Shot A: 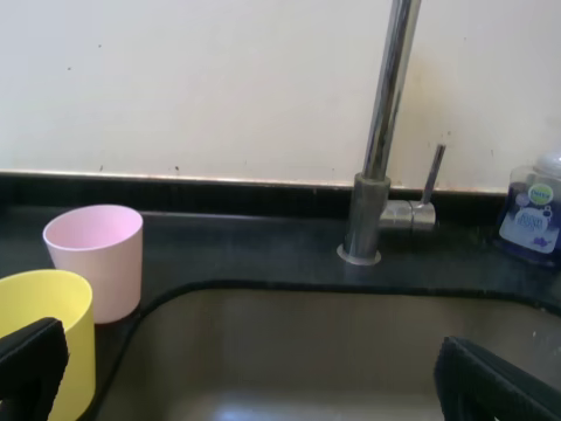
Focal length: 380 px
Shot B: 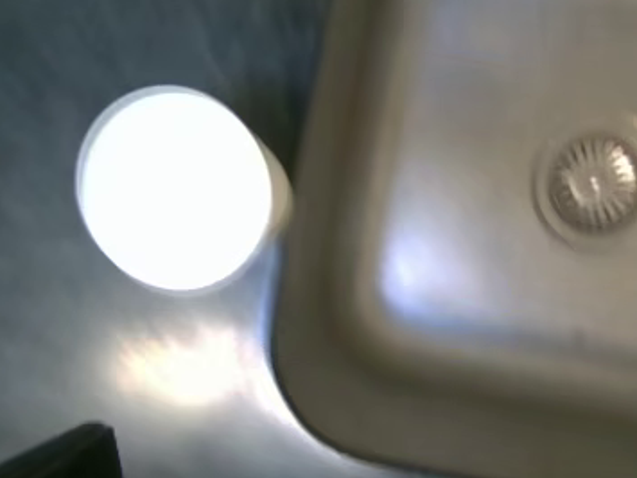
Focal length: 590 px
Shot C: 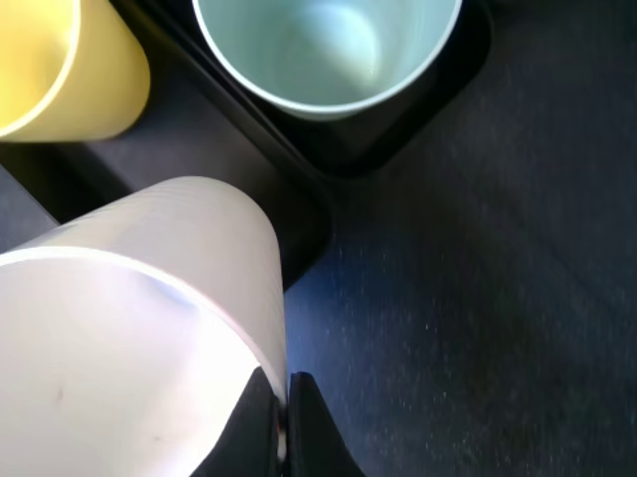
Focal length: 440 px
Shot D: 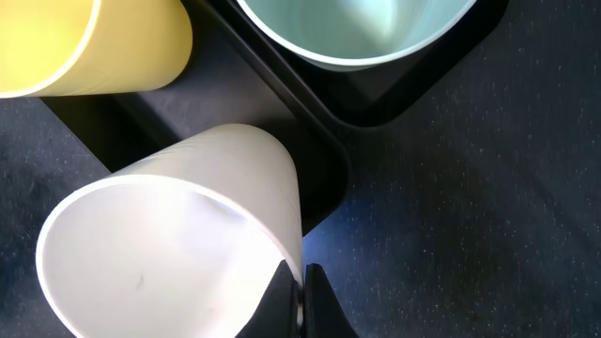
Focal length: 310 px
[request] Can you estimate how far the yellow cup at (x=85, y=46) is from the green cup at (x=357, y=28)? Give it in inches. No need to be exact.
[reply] Around 5 inches.
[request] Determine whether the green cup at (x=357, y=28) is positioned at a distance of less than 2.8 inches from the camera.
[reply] no
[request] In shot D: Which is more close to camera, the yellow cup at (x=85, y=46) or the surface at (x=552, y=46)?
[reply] The yellow cup at (x=85, y=46) is nearer the lens.
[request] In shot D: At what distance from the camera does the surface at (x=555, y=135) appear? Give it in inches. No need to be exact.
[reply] Around 6 inches.
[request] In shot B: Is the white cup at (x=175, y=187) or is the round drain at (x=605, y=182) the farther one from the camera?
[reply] The round drain is deeper.
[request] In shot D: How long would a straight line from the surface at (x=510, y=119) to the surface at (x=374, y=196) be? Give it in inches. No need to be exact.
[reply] Somewhere around 3 inches.
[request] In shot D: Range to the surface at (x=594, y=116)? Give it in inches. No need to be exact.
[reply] It's 6 inches away.
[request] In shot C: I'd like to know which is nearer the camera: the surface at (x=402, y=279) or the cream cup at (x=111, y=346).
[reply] Should be the cream cup at (x=111, y=346).
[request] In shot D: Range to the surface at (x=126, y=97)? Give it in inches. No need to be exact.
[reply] Depth: 7 inches.
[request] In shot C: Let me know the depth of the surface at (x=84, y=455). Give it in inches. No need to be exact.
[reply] I'd estimate 4 inches.
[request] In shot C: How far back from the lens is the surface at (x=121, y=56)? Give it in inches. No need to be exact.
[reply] 6 inches, roughly.
